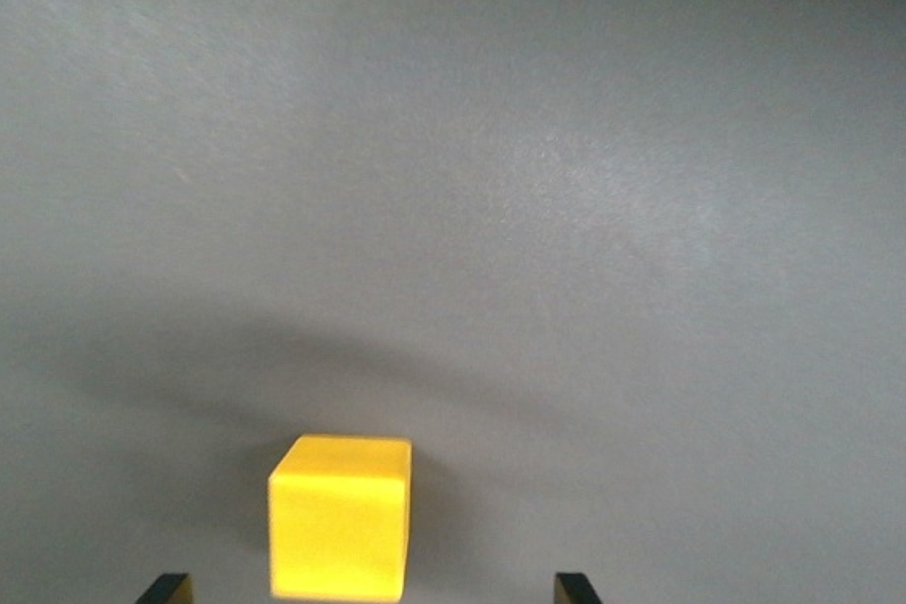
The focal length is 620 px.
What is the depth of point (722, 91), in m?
0.240
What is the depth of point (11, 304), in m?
0.265
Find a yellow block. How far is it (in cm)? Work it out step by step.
Position in the image: (339, 490)
Endpoints: (269, 517), (409, 521)
Size in the image = √((409 - 269)² + (521 - 517)²) = 140 px
Real size ≈ 4.8 cm
Depth = focal length · real size / size in the image = 620 · 4.8 / 140 = 21.3 cm
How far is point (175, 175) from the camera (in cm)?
25.3
